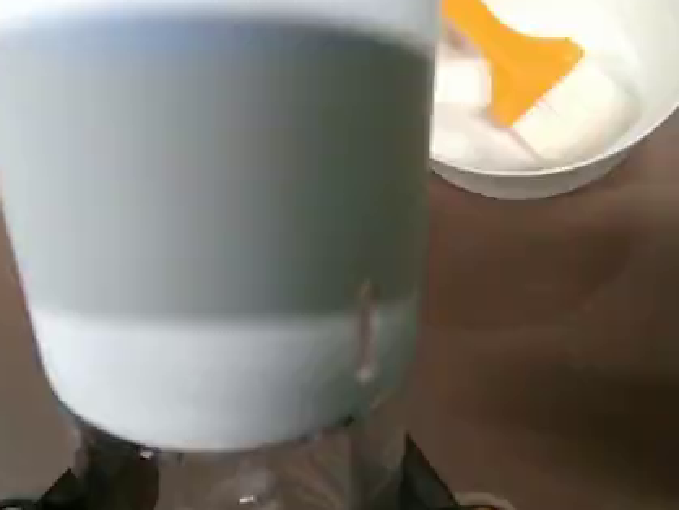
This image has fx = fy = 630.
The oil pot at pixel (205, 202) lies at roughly 6.7 cm from the camera.
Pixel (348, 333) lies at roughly 8.2 cm from the camera.
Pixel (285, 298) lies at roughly 7.5 cm from the camera.
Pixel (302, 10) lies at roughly 6.1 cm from the camera.
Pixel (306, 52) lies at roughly 6.3 cm from the camera.
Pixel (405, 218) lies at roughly 8.3 cm from the camera.
